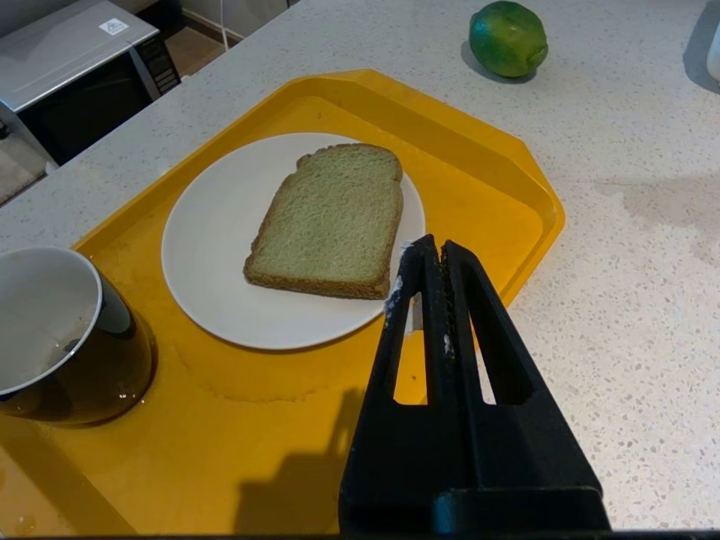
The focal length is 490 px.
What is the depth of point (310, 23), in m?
0.554
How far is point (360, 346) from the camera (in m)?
0.343
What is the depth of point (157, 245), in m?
0.389
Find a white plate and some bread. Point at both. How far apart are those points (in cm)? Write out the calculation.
White plate: at (213, 300), depth ≈ 35.0 cm
Bread: at (329, 220), depth ≈ 36.5 cm
Gap across the image ≈ 10.0 cm
Depth gap = 36.5 - 35.0 = 1.5 cm
Straight-line distance = √(gap across the image² + depth gap²) = √(10.0² + 1.5²) = 10.1 cm
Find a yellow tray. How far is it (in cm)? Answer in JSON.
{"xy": [513, 180], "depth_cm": 40.9}
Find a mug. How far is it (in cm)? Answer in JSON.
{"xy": [26, 338], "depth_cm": 29.9}
